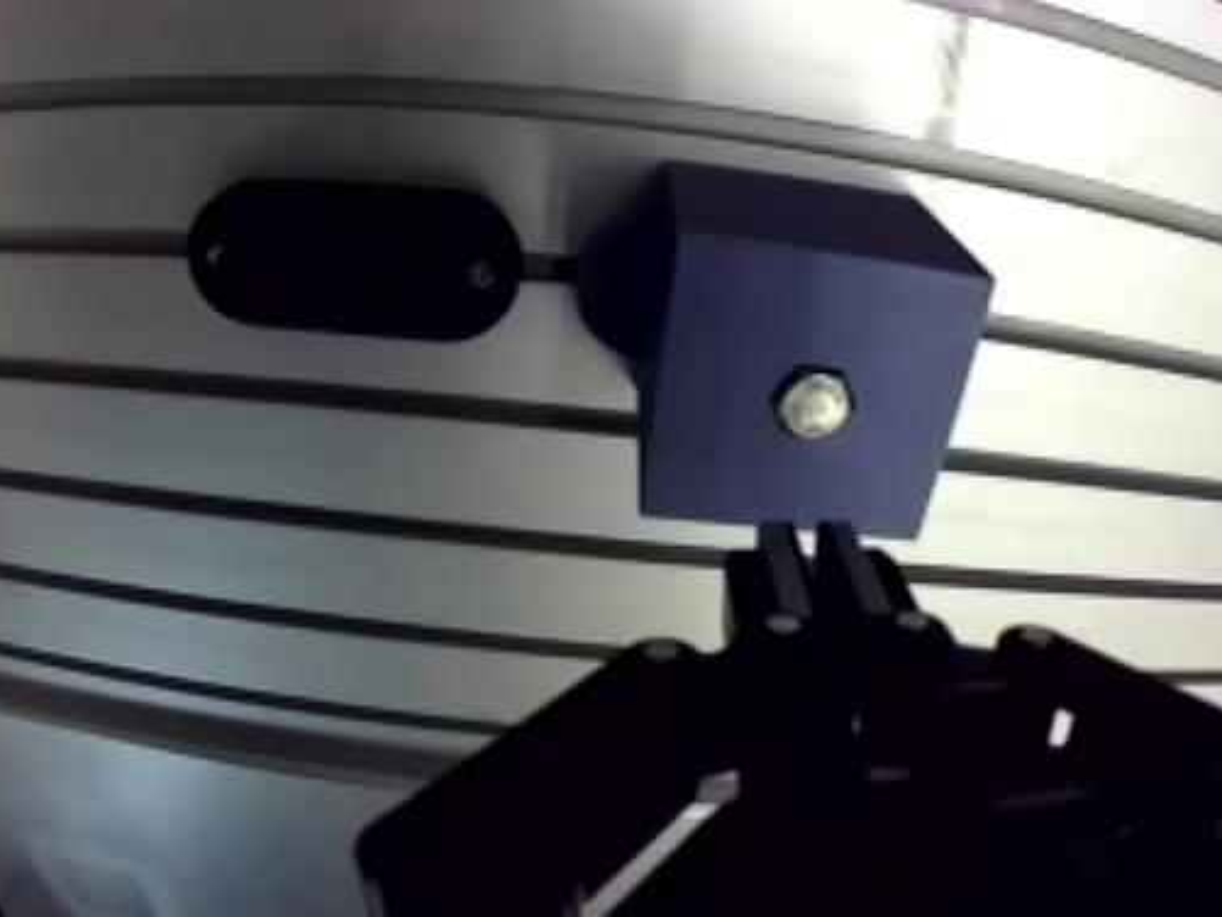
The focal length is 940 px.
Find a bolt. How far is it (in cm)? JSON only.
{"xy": [815, 396], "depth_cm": 21.7}
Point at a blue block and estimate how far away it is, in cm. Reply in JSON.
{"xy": [764, 279], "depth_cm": 20.3}
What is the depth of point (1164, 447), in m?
0.31
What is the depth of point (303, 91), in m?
0.25
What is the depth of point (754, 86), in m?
0.24
